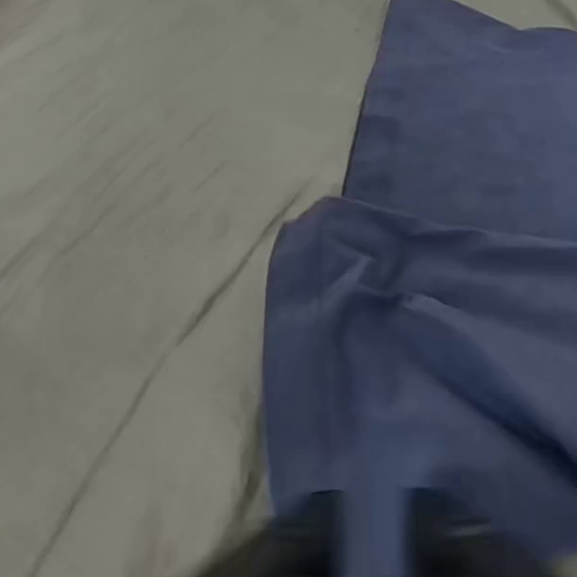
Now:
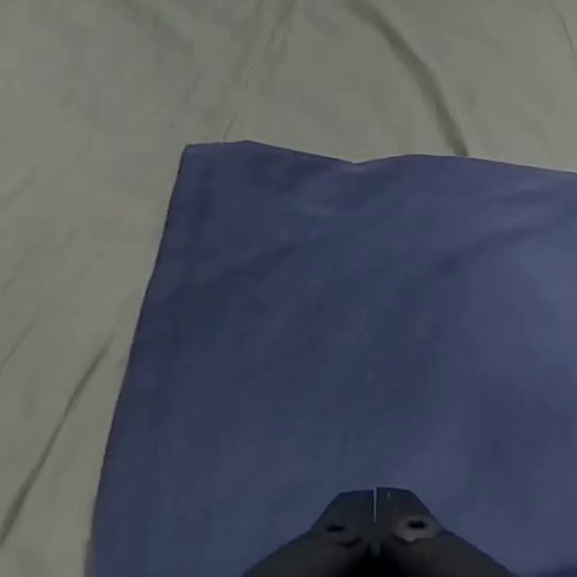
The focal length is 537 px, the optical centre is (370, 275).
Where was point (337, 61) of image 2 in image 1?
[503, 7]
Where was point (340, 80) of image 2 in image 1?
[508, 21]
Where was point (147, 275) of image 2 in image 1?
[347, 136]
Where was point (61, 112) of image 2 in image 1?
[247, 5]
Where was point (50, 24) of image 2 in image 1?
out of view
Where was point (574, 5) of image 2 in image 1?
out of view
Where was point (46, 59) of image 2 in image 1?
out of view
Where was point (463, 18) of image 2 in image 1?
out of view
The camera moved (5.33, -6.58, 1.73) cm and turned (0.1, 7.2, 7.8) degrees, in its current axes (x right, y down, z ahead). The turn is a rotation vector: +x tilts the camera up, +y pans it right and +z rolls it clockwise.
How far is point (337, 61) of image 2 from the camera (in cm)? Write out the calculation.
Same point in image 1: (503, 7)
Lens distortion: too large to triangulate
Estimated depth ≈ 38.9 cm
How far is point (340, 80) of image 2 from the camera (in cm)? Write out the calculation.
Same point in image 1: (508, 21)
Lens distortion: too large to triangulate
Estimated depth ≈ 37.1 cm
